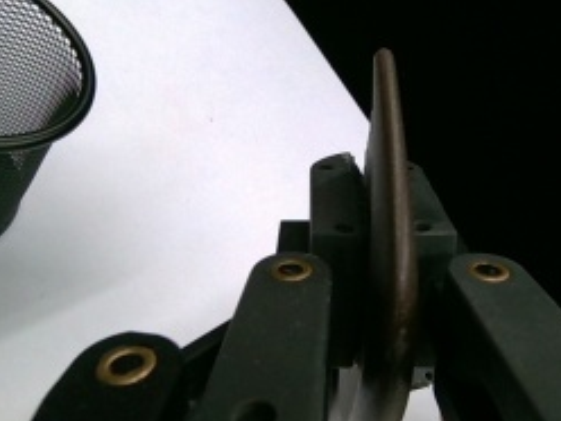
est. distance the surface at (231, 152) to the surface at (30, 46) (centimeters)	18.1
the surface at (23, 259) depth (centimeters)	25.6
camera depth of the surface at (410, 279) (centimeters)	7.6
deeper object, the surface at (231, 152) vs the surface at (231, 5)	surface at (231, 5)
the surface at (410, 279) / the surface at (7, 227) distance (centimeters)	23.8
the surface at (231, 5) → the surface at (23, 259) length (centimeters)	33.7
